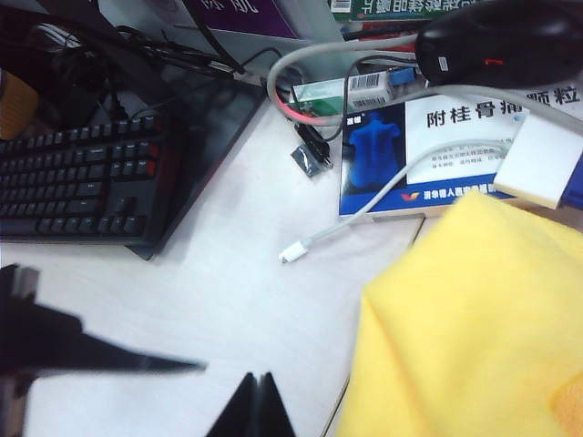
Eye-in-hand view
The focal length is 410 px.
Query: Given 37 cm, is the rag near column 474, row 328 nearer the camera than that?
Result: Yes
Query: Determine whether the blue medicine box near column 400, row 156 or point column 474, row 228 is closer to the camera.
Result: Point column 474, row 228
Query: What depth would a depth sensor at the camera report for the black mouse near column 500, row 40?
Result: 27.2 cm
Query: Please compute the straight-line distance between the blue medicine box near column 400, row 156 and the black mouse near column 500, row 40.
Result: 10.0 cm
Query: the depth at point column 138, row 391?
Result: 37.4 cm
Query: Is point column 3, row 66 more distant from the camera than 90 cm?
Result: No
Query: i need the depth for point column 332, row 135
Result: 38.0 cm
